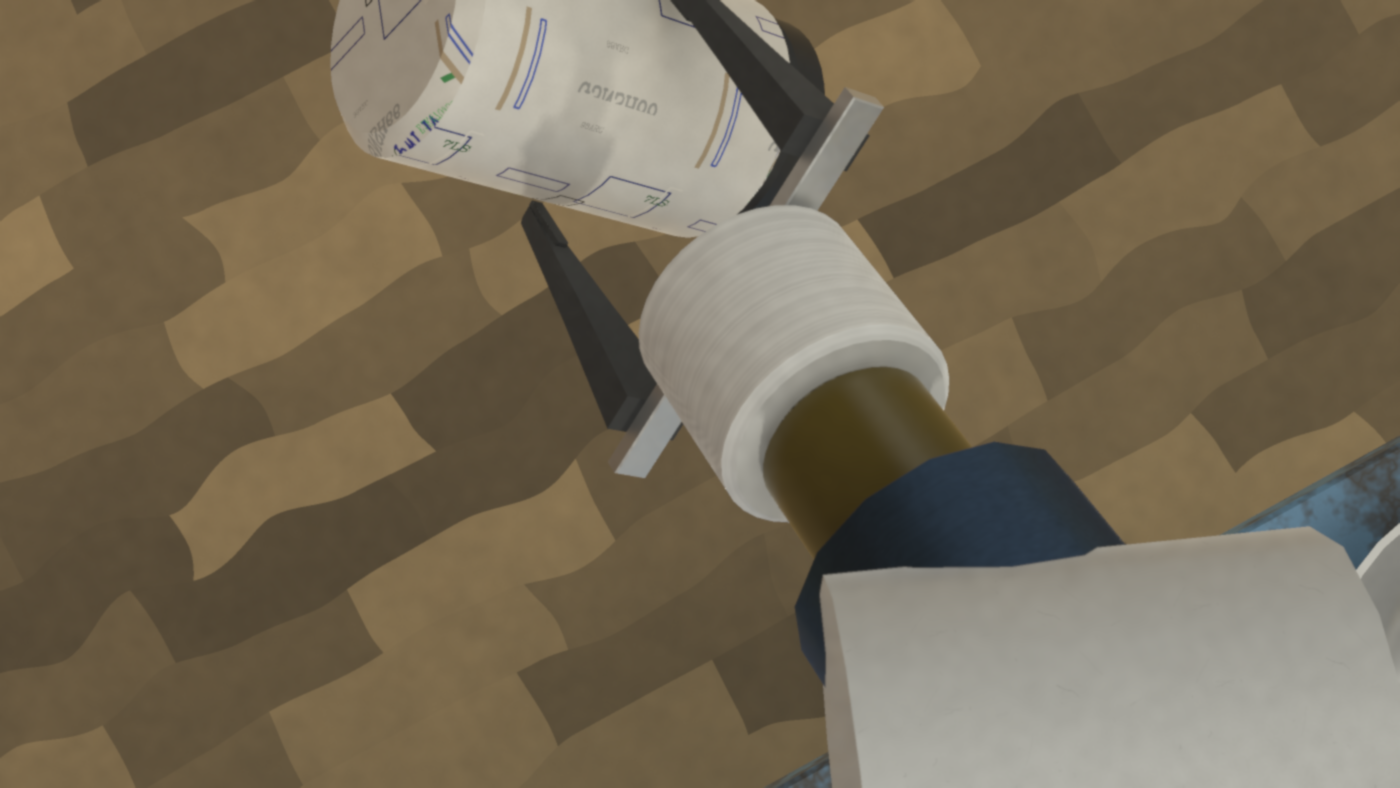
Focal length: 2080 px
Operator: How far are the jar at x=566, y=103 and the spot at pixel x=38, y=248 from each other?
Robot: 97.9 centimeters
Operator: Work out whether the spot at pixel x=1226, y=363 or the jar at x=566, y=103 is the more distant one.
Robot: the spot at pixel x=1226, y=363
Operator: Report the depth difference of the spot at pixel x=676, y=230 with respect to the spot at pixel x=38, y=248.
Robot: -81.0 centimeters
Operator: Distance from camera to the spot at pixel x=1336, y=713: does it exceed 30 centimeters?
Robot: yes
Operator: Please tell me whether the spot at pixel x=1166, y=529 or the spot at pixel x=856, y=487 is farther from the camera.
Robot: the spot at pixel x=1166, y=529
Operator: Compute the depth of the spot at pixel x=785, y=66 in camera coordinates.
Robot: 58.4 centimeters
